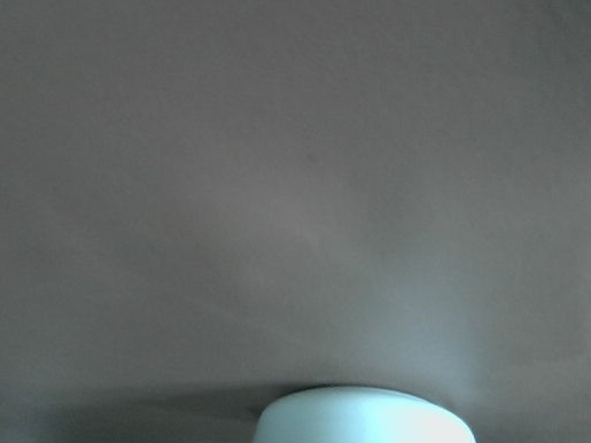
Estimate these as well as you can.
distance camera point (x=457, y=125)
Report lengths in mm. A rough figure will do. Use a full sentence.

Along the camera's viewing axis, point (x=457, y=125) is 63 millimeters out.

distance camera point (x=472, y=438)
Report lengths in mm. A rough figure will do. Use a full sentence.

Along the camera's viewing axis, point (x=472, y=438) is 139 millimeters out.

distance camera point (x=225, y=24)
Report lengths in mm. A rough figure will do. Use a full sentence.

Along the camera's viewing axis, point (x=225, y=24) is 55 millimeters out.

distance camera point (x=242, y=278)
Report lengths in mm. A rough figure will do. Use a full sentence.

Along the camera's viewing axis, point (x=242, y=278) is 97 millimeters out.

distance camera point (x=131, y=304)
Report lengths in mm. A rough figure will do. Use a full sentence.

Along the camera's viewing axis, point (x=131, y=304) is 110 millimeters out.

